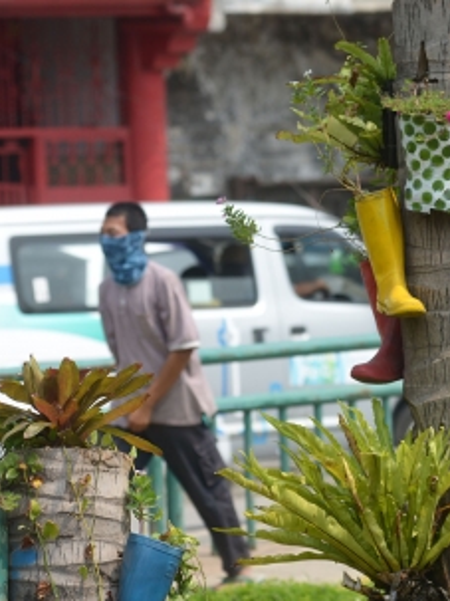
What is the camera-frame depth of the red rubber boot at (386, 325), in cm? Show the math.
Edges: (368, 260), (358, 380)
True span across the line of sight ≈ 33.4 cm
Span in the image = sqrt((368 - 358)^2 + (380 - 260)^2) = 120 px
Focal length ≈ 3410 px
Depth = focal length * true span / span in the image = 3410 * 33.4 / 120 = 949.1 cm
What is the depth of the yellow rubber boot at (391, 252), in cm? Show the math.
Edges: (371, 192), (403, 317)
True span across the line of sight ≈ 34.0 cm
Span in the image = sqrt((403 - 371)^2 + (317 - 192)^2) = 129 px
Depth = focal length * true span / span in the image = 3410 * 34.0 / 129 = 898.8 cm
